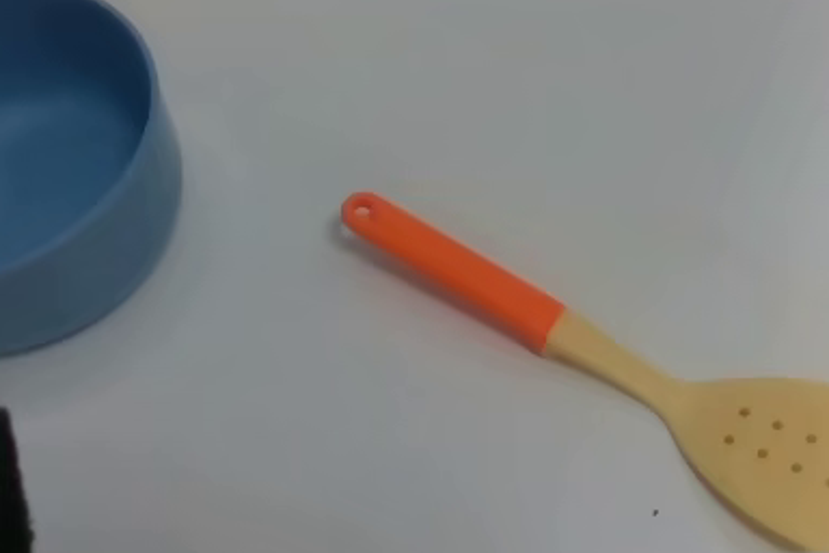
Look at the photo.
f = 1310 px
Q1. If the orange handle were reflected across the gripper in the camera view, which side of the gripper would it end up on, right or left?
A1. right

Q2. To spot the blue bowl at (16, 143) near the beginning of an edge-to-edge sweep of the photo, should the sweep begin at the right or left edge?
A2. left

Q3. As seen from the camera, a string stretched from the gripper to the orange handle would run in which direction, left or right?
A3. left

